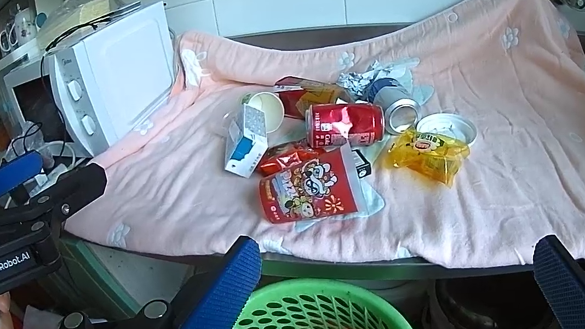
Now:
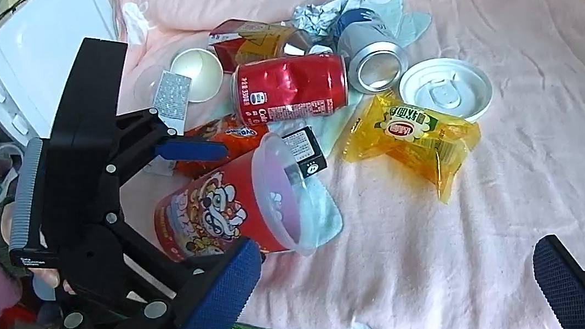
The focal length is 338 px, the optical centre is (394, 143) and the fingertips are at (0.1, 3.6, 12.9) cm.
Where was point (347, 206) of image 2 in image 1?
[386, 194]
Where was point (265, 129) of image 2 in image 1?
[326, 150]
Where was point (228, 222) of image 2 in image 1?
[323, 185]
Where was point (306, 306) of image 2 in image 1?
[367, 241]
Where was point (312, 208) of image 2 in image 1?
[363, 196]
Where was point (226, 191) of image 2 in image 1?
[323, 166]
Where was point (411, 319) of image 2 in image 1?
[433, 245]
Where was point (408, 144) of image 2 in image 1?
[425, 158]
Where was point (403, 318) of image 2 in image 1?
[429, 244]
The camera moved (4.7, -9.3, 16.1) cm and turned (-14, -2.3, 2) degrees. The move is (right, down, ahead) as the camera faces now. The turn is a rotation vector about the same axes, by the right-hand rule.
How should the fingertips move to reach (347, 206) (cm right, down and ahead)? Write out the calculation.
Match in image 1: (386, 194)
Lens distortion: small
Without the rotation = (386, 194) rotated by (14, 2.3, -2) degrees = (400, 111)
Parallax in y = 111 - 206 = -95 px
Pixels from centre = 111 - 143 = -32 px
Depth = (focal length × move down - pixels from centre × move ahead) / parallax = (338 × (-9.3) - (-32) × 16.1) / (-95) = (-3143.4 - (-515.2)) / (-95) = -2628.2 / (-95) = 27.7 cm
Right of the camera = (x - centre x) × depth / focal length = (347 - 394) × 27.7 / 338 = -3.9 cm
Down from the camera = (y - centre y) × depth / focal length = (206 - 143) × 27.7 / 338 = 5.2 cm
Offset = (right, down, depth) - fingertips = (-3.9, 5.2, 27.7) - (0.1, 3.6, 12.9) = (-4.0, 1.6, 14.8) cm
Between the fingers? no
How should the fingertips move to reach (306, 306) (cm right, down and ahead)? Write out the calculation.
Match in image 1: (367, 241)
Lens distortion: too large to triangulate
Depth ≈ 20.3 cm
Right of the camera ≈ -5.9 cm
Down from the camera ≈ 10.9 cm
Offset = (right, down, depth) - fingertips = (-5.9, 10.9, 20.3) - (0.1, 3.6, 12.9) = (-6.0, 7.3, 7.4) cm
Between the fingers? no
